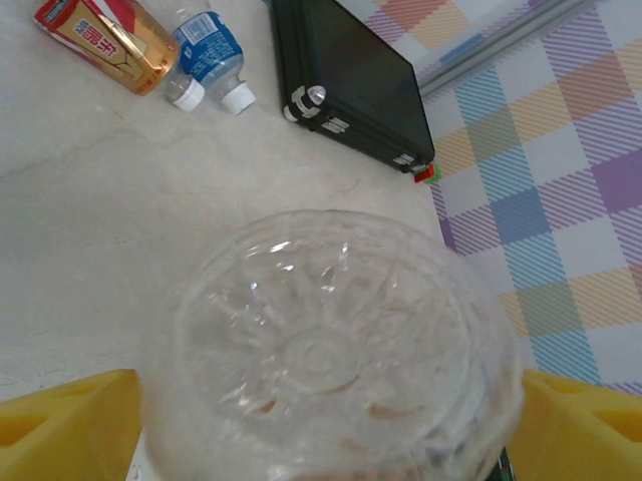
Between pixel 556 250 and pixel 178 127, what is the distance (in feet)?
2.155

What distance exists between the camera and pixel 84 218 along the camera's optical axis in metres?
0.291

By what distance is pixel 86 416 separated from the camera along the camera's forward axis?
0.071 metres

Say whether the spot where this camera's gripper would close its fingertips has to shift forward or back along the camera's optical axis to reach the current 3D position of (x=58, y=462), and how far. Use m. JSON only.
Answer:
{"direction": "back", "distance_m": 0.029}

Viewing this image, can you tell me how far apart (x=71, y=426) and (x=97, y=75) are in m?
0.350

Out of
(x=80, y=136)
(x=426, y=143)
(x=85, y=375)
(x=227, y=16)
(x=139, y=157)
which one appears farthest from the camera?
(x=426, y=143)

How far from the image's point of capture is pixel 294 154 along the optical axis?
0.496 m

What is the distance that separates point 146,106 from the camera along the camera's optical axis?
0.360 m

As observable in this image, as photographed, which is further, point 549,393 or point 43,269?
point 43,269

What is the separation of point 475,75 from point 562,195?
1.008ft

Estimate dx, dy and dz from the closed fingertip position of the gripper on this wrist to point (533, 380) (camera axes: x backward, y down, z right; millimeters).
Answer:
(12, -6, 45)

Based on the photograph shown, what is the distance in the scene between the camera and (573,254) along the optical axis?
0.679 metres

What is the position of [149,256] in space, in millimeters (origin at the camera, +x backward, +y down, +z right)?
(-320, 12, -135)

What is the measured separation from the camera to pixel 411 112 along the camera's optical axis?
2.112ft

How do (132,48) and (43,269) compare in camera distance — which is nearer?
(43,269)

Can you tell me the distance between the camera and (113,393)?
80mm

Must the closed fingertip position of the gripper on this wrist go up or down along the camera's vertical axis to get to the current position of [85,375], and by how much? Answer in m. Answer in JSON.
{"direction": "down", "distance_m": 0.055}

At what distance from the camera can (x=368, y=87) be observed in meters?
0.555

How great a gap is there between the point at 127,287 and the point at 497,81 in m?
0.790

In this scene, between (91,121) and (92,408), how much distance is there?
309 mm

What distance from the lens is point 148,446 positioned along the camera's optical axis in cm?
27.5

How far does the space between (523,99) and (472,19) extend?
0.584 feet

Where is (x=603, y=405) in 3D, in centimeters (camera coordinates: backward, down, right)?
(-7.1, 3.0, 5.2)

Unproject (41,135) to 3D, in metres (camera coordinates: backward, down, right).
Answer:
(-0.287, -0.078, -0.202)

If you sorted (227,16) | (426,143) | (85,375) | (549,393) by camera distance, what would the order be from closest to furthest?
(549,393)
(85,375)
(227,16)
(426,143)

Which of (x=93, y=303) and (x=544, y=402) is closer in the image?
(x=544, y=402)

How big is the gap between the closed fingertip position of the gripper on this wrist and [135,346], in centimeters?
24.3
